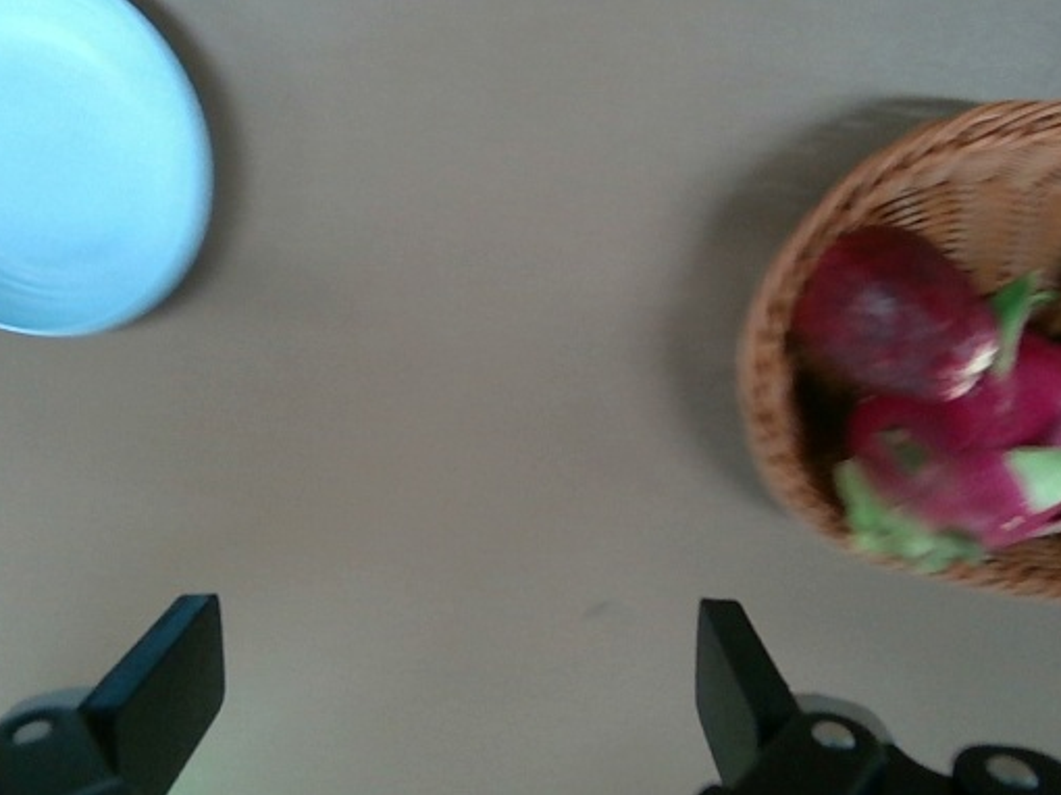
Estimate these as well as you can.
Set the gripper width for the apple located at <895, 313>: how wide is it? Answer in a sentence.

The physical width of the apple located at <895, 313> comes out to 0.078 meters.

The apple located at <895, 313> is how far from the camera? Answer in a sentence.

From the lens, the apple located at <895, 313> is about 0.333 meters away.

